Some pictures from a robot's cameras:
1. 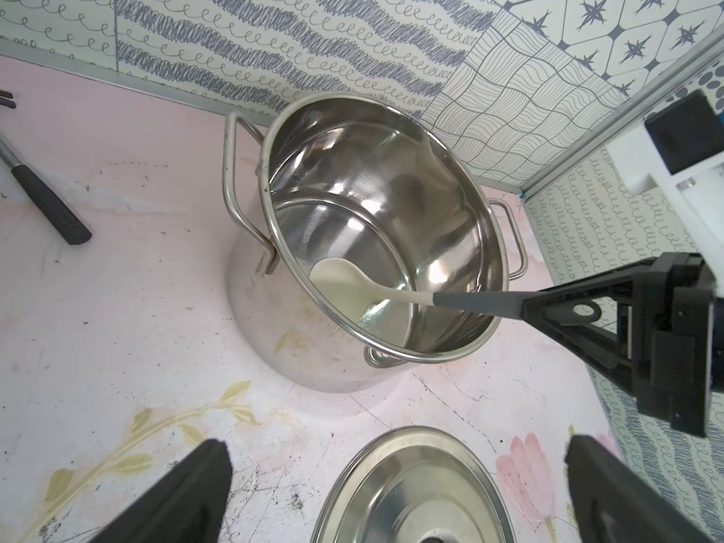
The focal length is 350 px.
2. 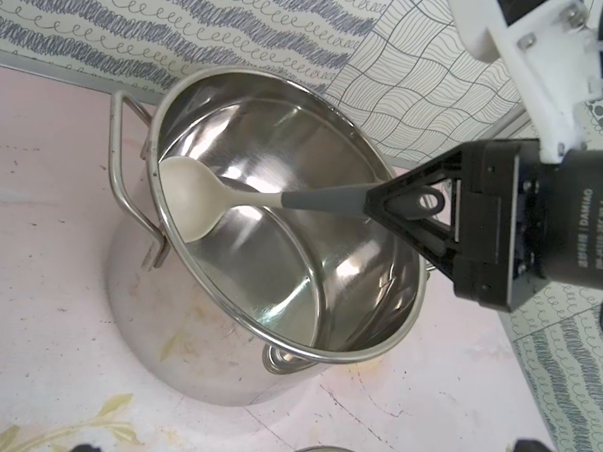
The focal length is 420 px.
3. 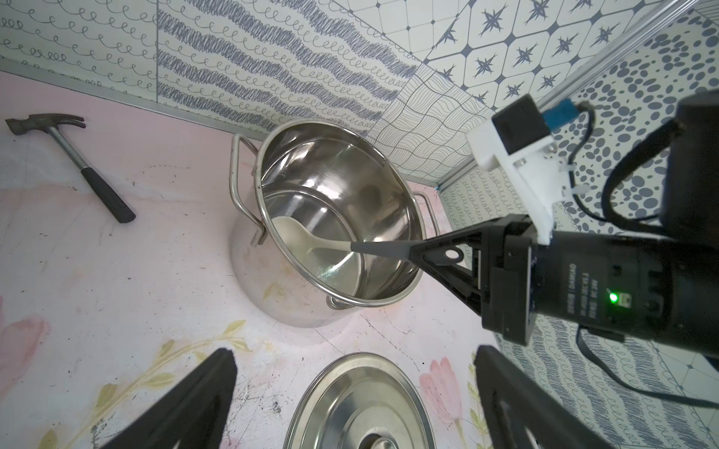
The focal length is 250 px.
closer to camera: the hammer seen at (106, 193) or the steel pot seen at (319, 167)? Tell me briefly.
The hammer.

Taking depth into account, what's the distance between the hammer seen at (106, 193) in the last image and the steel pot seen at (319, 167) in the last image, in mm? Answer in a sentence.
The distance is about 292 millimeters.

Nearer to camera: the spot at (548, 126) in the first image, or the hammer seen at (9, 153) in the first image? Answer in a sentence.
The hammer seen at (9, 153) in the first image is closer.

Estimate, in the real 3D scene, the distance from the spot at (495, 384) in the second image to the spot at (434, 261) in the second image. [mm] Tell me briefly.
Roughly 521 millimeters in a straight line.

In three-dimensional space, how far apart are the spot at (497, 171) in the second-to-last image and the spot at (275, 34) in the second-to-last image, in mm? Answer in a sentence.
They're about 442 millimeters apart.

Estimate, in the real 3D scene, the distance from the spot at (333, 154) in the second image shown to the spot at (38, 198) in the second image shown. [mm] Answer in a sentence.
They're about 295 millimeters apart.

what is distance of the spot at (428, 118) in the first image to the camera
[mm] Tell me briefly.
Around 598 millimeters.

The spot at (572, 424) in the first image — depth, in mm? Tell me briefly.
About 560 millimeters.

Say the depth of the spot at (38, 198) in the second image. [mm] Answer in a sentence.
It's 404 millimeters away.

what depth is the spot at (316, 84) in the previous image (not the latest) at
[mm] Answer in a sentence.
The depth is 628 millimeters.

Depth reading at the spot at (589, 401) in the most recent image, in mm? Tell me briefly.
555 millimeters, roughly.

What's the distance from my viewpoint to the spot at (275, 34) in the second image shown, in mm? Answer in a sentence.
I'd estimate 541 millimeters.

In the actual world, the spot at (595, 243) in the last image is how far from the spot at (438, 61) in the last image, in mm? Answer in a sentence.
My estimate is 467 millimeters.

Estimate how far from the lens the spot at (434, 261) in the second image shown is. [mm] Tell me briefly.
Roughly 218 millimeters from the viewpoint.

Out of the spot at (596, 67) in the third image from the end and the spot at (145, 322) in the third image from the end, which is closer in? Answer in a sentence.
The spot at (145, 322) in the third image from the end is closer to the camera.

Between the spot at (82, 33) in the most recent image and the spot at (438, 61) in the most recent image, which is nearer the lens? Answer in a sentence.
The spot at (82, 33) in the most recent image is the nearer one.

